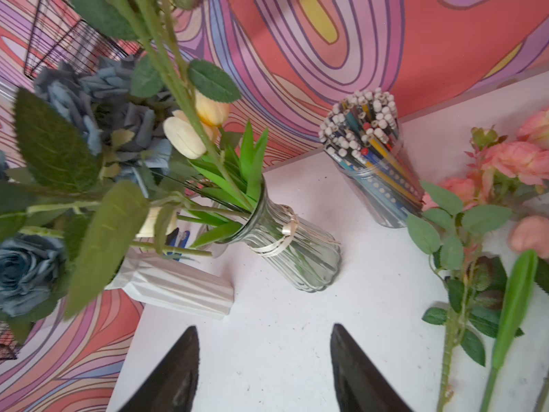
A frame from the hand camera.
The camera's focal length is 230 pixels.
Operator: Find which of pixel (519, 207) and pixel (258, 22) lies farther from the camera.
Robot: pixel (258, 22)
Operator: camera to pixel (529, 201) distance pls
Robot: ~0.286 meters
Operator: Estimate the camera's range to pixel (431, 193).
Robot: ~0.289 meters
